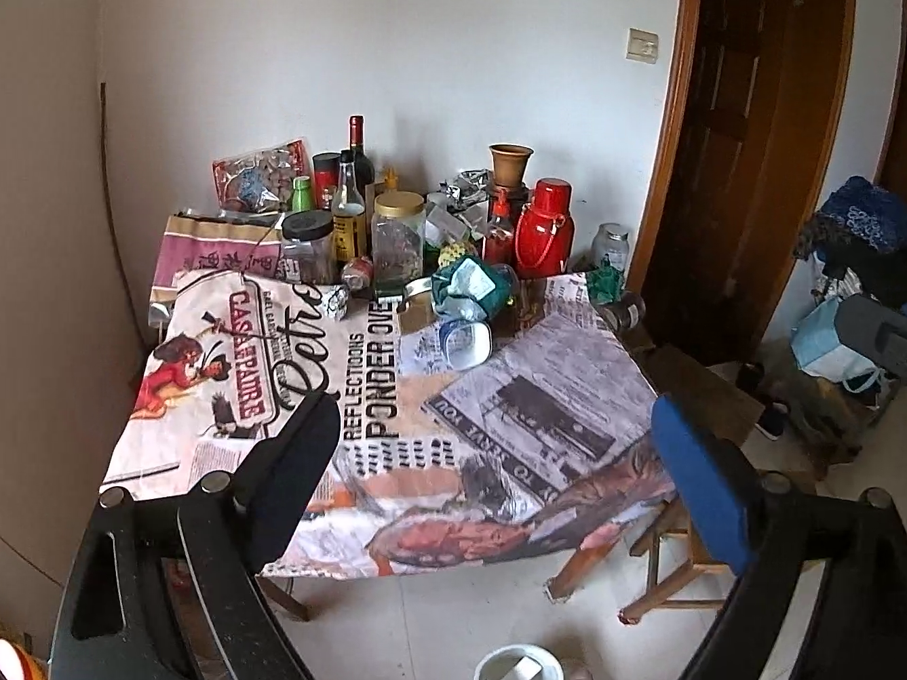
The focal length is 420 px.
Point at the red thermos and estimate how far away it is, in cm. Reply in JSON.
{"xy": [547, 229], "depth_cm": 71.3}
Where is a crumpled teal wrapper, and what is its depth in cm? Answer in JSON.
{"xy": [471, 287], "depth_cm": 62.4}
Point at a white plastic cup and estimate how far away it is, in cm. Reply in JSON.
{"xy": [468, 344], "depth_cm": 57.9}
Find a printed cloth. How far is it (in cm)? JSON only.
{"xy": [387, 415], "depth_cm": 49.1}
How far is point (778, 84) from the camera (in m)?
1.264
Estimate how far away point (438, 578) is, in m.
0.860
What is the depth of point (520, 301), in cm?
73.9
